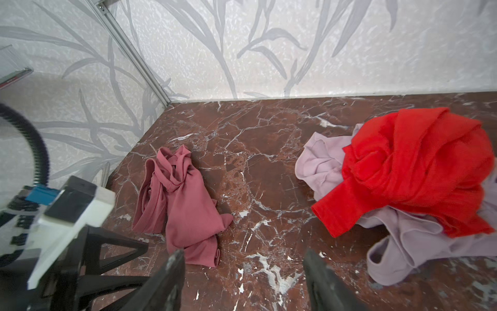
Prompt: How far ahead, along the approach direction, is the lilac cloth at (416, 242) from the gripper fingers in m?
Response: 0.091 m.

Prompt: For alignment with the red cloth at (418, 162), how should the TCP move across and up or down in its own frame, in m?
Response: Right: 0.233 m, then down: 0.022 m.

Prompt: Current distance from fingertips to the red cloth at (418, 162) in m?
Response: 0.271 m.

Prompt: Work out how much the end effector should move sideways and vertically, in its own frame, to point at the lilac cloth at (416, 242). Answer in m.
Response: Right: 0.229 m, then down: 0.107 m.

